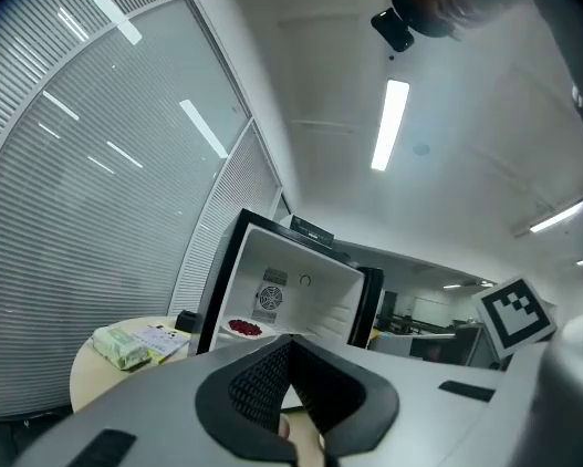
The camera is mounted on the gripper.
Camera-to-point at (382,114) range in feet? Round it. Don't use digits.
Answer: five feet
Camera-to-point at (402,276) range in feet? Round it. Don't use digits.
Answer: thirteen feet
Camera-to-point at (406,123) range in feet? Round it. Don't use digits.
Answer: six feet
Camera-to-point at (215,154) range in feet? Round it. Don't use digits.
Answer: four feet
Camera-to-point at (412,187) range in feet? Round it. Don't use digits.
Answer: eight feet
Camera-to-point at (312,302) range in feet? Round it. Don't use digits.
Answer: two feet
Judging from the image, how far is the point at (406,123) from the point at (382,114) in feet? Round it. Don't use digits.
Answer: two feet
